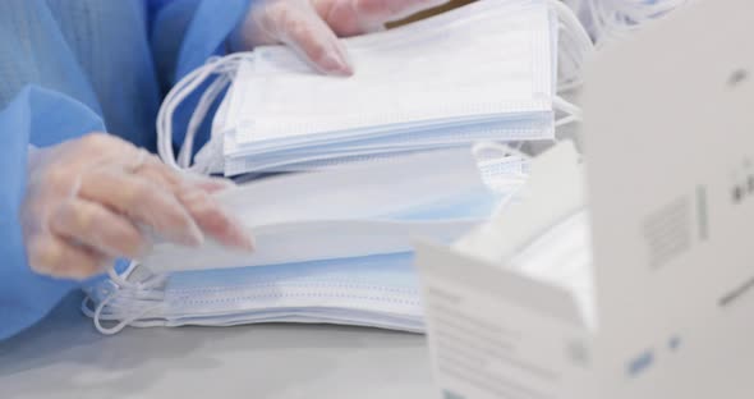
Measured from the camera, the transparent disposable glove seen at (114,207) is 0.843 m away.
